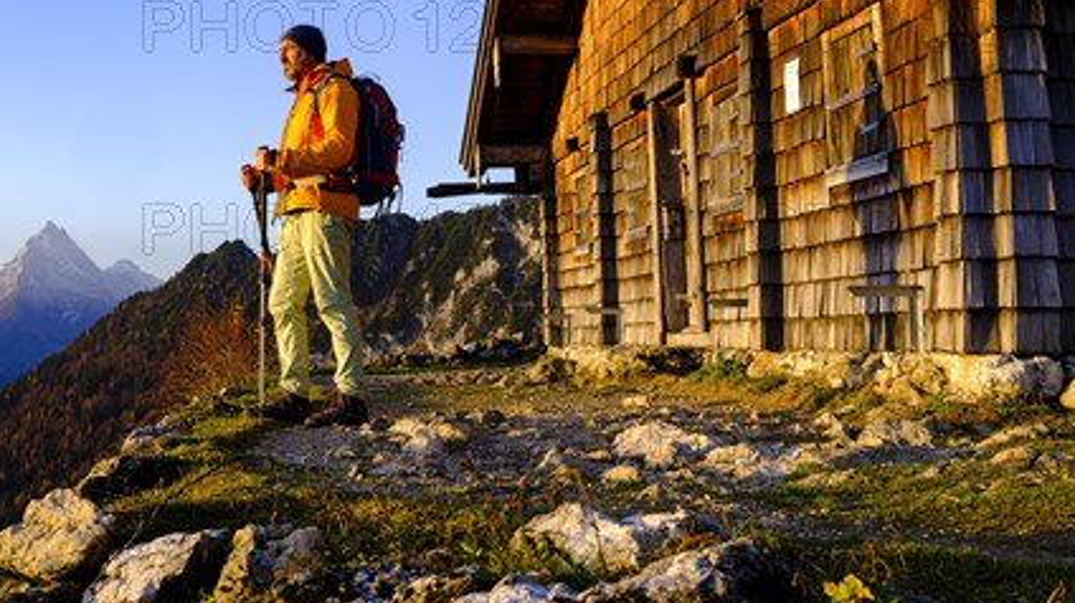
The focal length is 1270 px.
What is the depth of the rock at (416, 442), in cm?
657.4
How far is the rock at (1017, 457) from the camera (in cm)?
568.0
